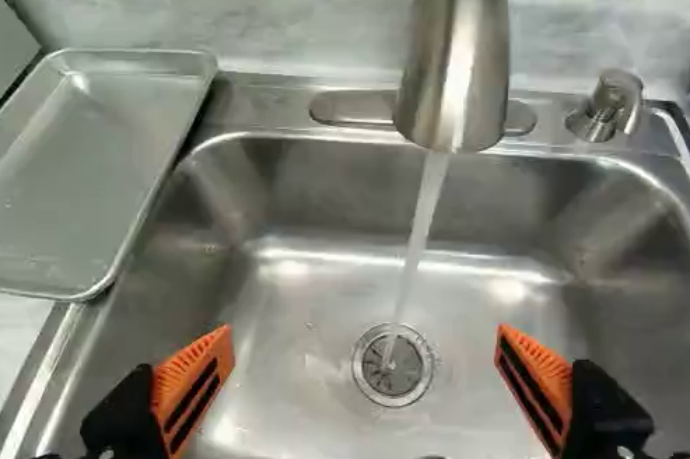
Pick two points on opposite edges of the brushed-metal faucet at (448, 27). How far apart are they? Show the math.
Real span ≈ 4.3 cm
Edge pixels: (411, 23), (508, 35)
Apparent span = √((508 - 411)² + (35 - 23)²) = 98 px
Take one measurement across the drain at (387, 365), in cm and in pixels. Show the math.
Real span ≈ 11.2 cm
Edge pixels: (353, 365), (431, 365)
Apparent span = 431 - 353 = 78 px
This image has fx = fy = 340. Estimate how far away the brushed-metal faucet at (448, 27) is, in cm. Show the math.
Distance = focal length · real span / apparent span = 340 · 4.3 / 98 = 14.9 cm
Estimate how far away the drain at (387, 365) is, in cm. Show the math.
Distance = focal length · real span / apparent span = 340 · 11.2 / 78 = 48.8 cm
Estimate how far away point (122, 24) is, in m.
0.41
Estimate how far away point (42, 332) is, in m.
0.28
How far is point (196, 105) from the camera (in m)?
0.38
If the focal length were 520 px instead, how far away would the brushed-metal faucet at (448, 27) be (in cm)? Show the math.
Distance = focal length · real span / apparent span = 520 · 4.3 / 98 = 22.8 cm
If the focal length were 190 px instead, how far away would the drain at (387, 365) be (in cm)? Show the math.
Distance = focal length · real span / apparent span = 190 · 11.2 / 78 = 27.3 cm
